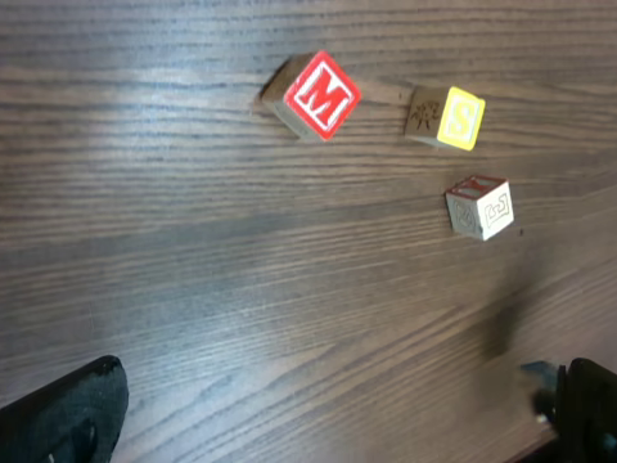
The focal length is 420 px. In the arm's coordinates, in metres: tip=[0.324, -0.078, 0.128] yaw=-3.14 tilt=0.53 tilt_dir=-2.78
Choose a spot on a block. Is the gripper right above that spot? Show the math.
Block: pixel (445, 117)
Spot straight below the gripper: (204, 232)
Gap right in the picture ~ 0.127 m
Gap up in the picture ~ 0.057 m
Picture right, in the arm's axes = (cos(yaw), sin(yaw)) = (cos(-3.14), sin(-3.14)) = (-1.000, -0.002)
Picture up, in the arm's axes = (-sin(yaw), cos(yaw)) = (0.002, -1.000)
Move = gap right * picture right + gap up * picture up = 0.127 * (-1.000, -0.002) + 0.057 * (0.002, -1.000) = (-0.127, -0.057) m
Target = tip + move = (0.324, -0.078) + (-0.127, -0.057) = (0.197, -0.135) m
Distance to move = sqrt((-0.127)**2 + (-0.057)**2) = 0.139 m
Lined up (within 0.02 m)? 0.139 >= 0.02, so no
